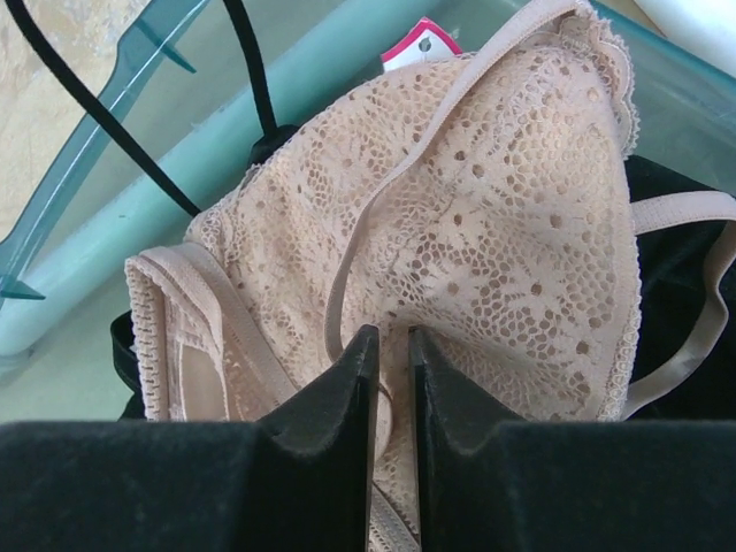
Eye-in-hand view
Of the spot at (x=697, y=204) and the spot at (x=64, y=299), which lies nearer to the camera? Answer: spot at (x=697, y=204)
Give the depth of the spot at (x=508, y=81) relative to the camera. Give it in centimetres. Number only. Answer: 10.9
Is the spot at (x=476, y=163) at a shallower depth than the spot at (x=277, y=422)? Answer: no
how far away is the spot at (x=697, y=204) from the spot at (x=64, y=299)
Give it in centimetres. Number only. Answer: 20.3
Please tell me the depth of the spot at (x=614, y=335) as seen from the camera. Give it in centimetres. Number only. Answer: 10.4
Is the spot at (x=720, y=283) out past 7 cm from the camera? Answer: yes
I'd like to know the distance between the spot at (x=476, y=163) and the spot at (x=614, y=335). Give it in centimetres. Number only. Answer: 4.9
Please estimate how far the spot at (x=277, y=422) lies from the spot at (x=720, y=283). Give it in centimetres. Number only. Answer: 12.7
